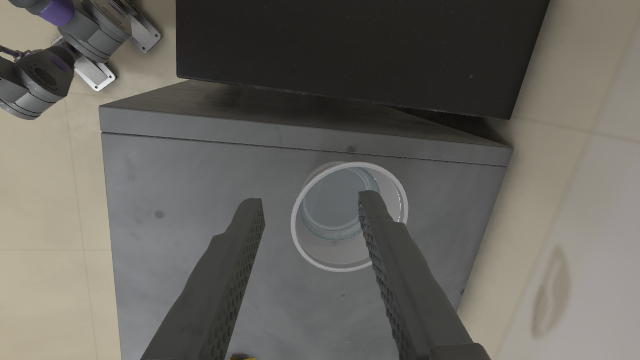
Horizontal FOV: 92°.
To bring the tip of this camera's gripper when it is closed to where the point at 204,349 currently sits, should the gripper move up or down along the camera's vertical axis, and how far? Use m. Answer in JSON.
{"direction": "down", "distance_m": 0.027}

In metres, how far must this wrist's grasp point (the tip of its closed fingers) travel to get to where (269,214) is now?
0.184

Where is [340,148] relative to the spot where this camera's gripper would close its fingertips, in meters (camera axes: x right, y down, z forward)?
(0.027, -0.049, 0.166)

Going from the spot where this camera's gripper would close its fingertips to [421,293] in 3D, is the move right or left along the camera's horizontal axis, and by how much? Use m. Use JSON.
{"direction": "right", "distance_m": 0.034}

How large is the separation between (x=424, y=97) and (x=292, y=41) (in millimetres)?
160

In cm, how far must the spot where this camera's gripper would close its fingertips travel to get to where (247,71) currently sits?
19.7

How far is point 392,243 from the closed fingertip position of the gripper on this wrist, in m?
0.063

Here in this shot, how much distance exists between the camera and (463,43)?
1.124 feet

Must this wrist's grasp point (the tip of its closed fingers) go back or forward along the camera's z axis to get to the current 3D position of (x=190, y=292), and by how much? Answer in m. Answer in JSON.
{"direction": "back", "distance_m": 0.072}

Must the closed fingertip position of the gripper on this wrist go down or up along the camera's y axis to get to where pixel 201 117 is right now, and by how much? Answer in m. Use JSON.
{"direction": "up", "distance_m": 0.075}

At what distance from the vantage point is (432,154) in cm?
36.0

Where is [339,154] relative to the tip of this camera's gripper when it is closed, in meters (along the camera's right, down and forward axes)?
(0.026, -0.043, 0.168)

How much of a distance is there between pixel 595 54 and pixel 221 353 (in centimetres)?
40.0

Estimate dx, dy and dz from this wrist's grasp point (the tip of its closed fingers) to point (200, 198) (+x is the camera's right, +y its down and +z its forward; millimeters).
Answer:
(-119, 4, 153)

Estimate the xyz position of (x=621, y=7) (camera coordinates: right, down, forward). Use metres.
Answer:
(0.273, -0.156, 0.281)

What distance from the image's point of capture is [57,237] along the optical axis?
1.180m

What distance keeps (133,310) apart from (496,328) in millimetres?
438

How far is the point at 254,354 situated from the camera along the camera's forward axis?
0.409 meters

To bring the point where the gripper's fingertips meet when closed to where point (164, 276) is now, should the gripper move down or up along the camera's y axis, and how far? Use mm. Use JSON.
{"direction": "down", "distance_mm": 91}

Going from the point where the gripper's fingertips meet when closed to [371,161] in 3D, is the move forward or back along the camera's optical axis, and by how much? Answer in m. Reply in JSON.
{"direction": "forward", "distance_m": 0.179}
